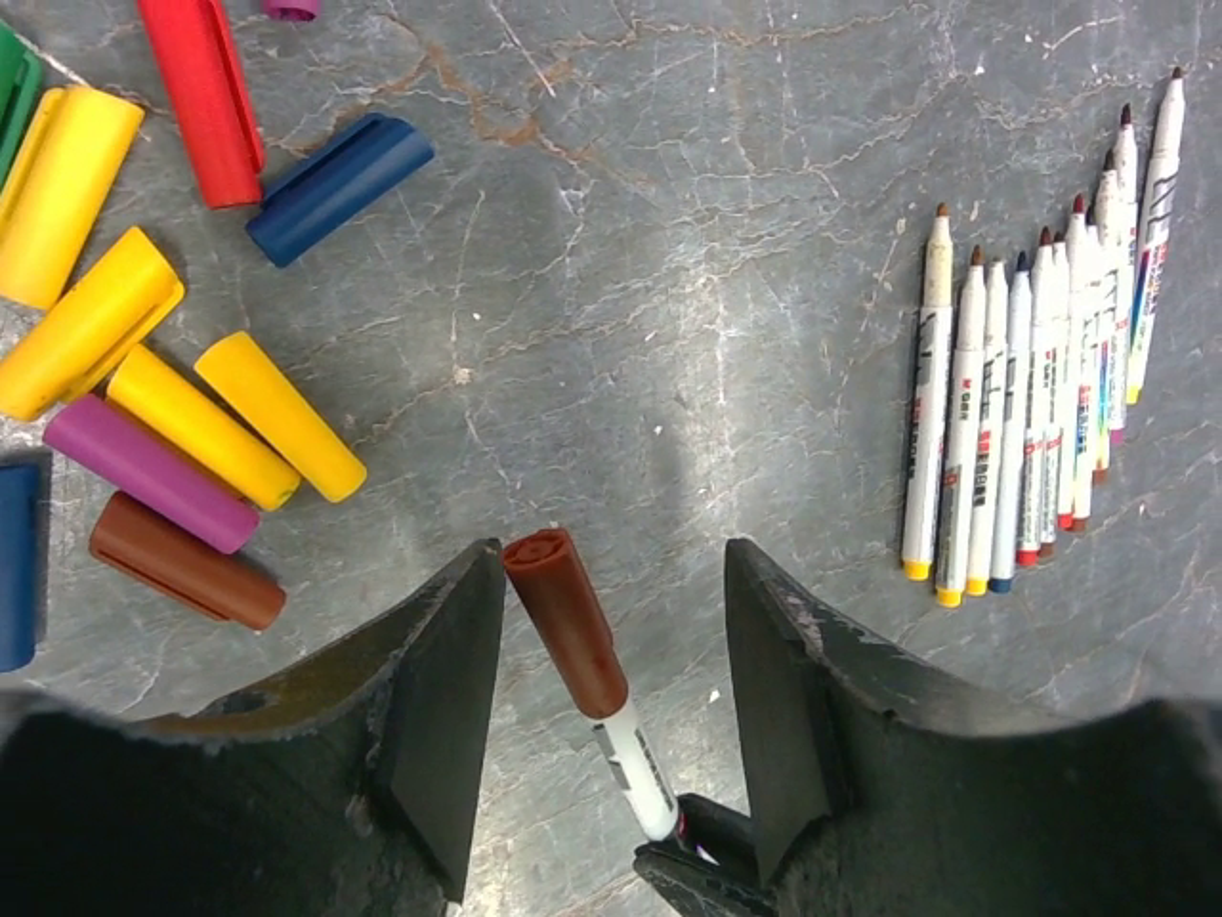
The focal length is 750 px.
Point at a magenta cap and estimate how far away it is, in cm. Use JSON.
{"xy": [86, 430], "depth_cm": 14.1}
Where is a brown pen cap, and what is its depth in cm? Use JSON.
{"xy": [134, 539], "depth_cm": 15.0}
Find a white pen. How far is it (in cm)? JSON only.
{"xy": [1165, 157], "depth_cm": 29.5}
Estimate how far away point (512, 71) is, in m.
0.176
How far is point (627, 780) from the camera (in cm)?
15.4
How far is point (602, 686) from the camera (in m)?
0.137
